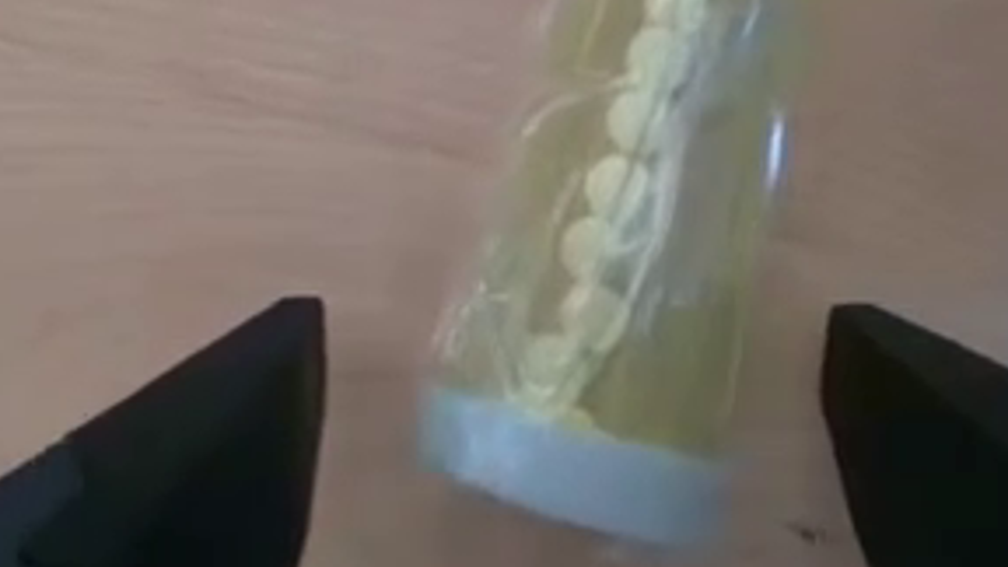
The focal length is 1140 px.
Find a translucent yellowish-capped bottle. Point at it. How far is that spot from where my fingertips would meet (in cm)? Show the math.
Where the fingertips would meet: at (584, 340), depth ≈ 10.9 cm
Translucent yellowish-capped bottle: at (593, 327), depth ≈ 11.3 cm
Ahead = object depth − fingertip depth = 11.3 − 10.9 = 0.4 cm
Right of the fingertips ≈ 0.1 cm
Down from the fingertips ≈ -0.1 cm
Total distance = √(ahead² + right² + down²) = √(0.4² + 0.1² + (-0.1)²) = 0.4 cm
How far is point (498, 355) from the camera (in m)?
0.114
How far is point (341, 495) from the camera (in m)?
0.116
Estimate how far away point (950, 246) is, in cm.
11.2
